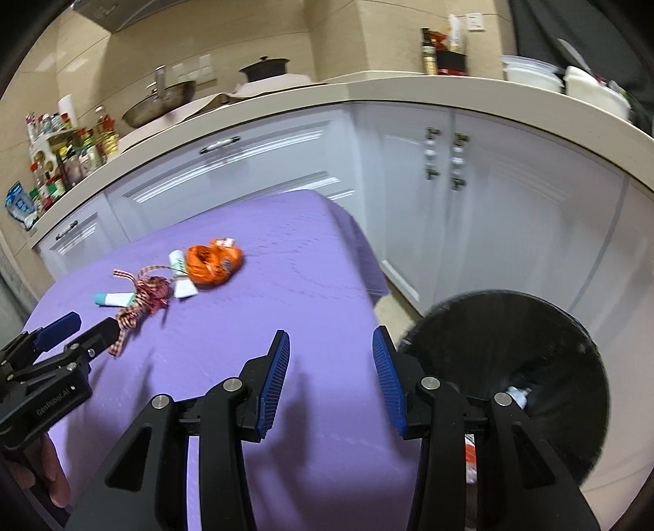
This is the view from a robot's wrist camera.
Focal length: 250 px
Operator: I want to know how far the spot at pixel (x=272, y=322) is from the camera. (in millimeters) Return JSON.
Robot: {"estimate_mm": 185}
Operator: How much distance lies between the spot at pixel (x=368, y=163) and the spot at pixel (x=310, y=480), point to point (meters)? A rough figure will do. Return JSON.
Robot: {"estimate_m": 0.82}
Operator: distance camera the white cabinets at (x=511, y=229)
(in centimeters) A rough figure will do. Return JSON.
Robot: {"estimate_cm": 36}
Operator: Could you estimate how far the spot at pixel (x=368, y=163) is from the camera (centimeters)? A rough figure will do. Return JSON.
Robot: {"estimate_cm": 75}
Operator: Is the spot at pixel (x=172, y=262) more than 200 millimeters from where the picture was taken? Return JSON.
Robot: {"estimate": true}
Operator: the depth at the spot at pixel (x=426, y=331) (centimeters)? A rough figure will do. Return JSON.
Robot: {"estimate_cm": 26}
